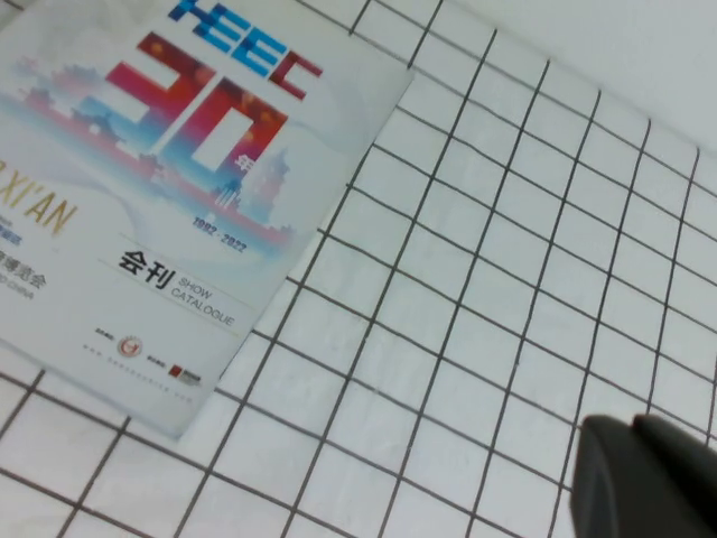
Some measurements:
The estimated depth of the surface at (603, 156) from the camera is 52.0 centimeters.
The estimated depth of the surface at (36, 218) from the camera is 36.1 centimeters.
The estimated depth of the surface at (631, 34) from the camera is 49.5 centimeters.
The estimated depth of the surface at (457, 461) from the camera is 39.4 centimeters.
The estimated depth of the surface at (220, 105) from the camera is 42.2 centimeters.
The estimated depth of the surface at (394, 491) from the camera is 37.5 centimeters.
